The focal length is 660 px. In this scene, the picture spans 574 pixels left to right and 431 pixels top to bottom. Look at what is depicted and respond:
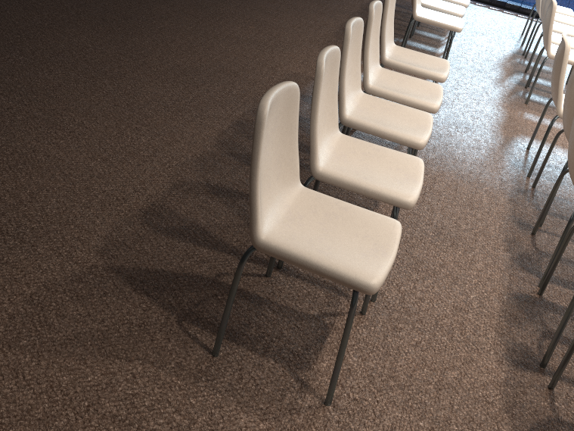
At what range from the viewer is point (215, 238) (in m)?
2.97

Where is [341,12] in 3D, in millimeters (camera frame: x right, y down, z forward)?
(592, -2199, 6998)

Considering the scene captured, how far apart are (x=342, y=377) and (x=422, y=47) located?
15.5 ft

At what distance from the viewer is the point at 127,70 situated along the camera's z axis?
4346 millimetres

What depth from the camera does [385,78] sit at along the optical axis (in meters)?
3.90

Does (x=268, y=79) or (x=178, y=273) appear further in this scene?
(x=268, y=79)

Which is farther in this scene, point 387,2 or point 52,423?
point 387,2

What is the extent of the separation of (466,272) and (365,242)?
1.01 metres

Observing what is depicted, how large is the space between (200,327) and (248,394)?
0.33 m

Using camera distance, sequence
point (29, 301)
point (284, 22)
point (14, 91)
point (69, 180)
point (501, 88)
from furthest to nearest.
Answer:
point (284, 22)
point (501, 88)
point (14, 91)
point (69, 180)
point (29, 301)

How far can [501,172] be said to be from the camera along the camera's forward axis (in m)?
4.21

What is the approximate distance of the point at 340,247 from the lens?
2264 millimetres

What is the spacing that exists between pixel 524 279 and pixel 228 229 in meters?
1.41

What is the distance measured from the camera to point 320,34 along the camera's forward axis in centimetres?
607

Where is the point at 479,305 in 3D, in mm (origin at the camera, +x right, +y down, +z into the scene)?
(830, 382, 2952)

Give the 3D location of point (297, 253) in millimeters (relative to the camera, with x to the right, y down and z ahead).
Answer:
(34, 116, 2159)

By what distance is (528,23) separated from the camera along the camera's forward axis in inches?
345

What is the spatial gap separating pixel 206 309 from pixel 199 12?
396 centimetres

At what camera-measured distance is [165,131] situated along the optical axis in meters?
3.72

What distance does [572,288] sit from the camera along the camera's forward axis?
3.22m

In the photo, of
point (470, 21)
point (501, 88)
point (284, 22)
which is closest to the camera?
point (501, 88)

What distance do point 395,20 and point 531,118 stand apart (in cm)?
255

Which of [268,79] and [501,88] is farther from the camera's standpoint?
[501,88]
